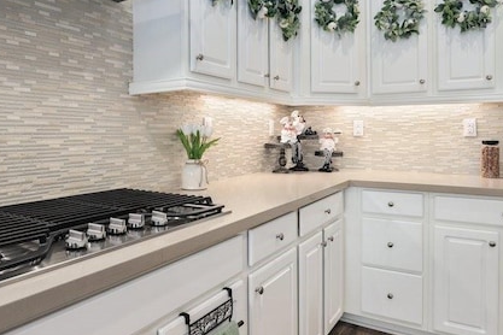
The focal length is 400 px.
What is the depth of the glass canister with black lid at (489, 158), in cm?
255.1
